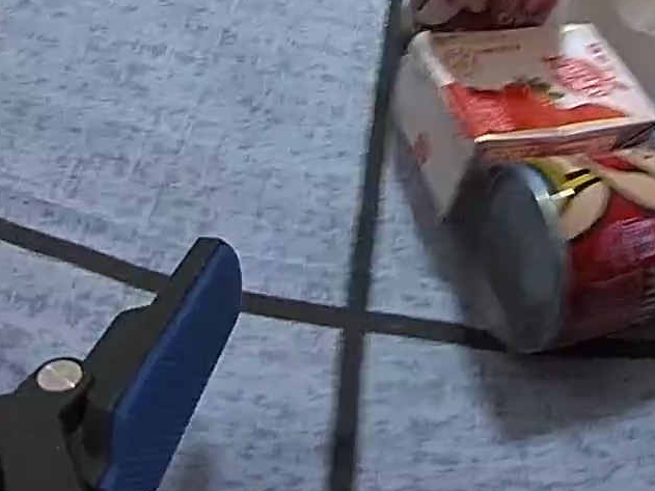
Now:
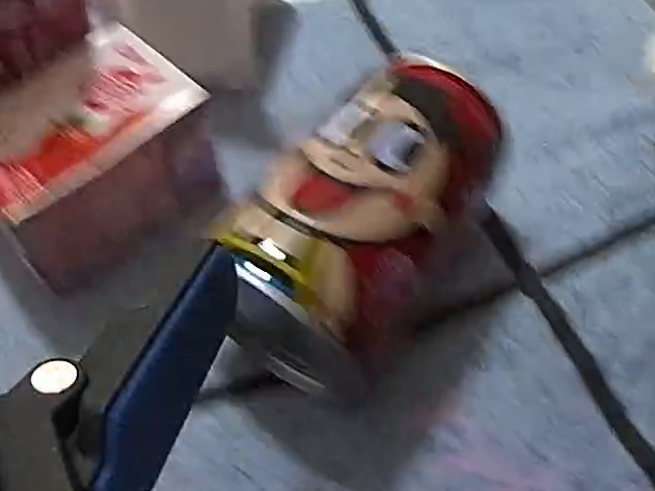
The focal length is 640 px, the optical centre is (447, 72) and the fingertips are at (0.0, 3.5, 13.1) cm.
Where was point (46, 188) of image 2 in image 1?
[508, 130]
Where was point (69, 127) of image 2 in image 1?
[533, 88]
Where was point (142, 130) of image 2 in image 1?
[602, 123]
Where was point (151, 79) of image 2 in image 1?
[616, 83]
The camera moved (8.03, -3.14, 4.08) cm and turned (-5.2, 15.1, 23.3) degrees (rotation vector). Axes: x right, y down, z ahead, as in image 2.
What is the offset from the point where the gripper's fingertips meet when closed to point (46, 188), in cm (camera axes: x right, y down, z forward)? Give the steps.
Match in image 1: (508, 130)
Lens distortion: too large to triangulate
Depth ≈ 13.9 cm
Right of the camera ≈ -10.3 cm
Down from the camera ≈ 3.0 cm
From the fingertips = (right, down, depth) - fingertips = (-10.3, 3.0, 13.9) - (0.0, 3.5, 13.1) = (-10.3, -0.5, 0.8) cm
Between the fingers? no
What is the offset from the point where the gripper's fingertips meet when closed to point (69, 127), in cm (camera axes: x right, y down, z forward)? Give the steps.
Match in image 1: (533, 88)
Lens distortion: too large to triangulate
Depth ≈ 15.9 cm
Right of the camera ≈ -10.8 cm
Down from the camera ≈ 1.5 cm
From the fingertips = (right, down, depth) - fingertips = (-10.8, 1.5, 15.9) - (0.0, 3.5, 13.1) = (-10.8, -2.0, 2.8) cm
Between the fingers? no
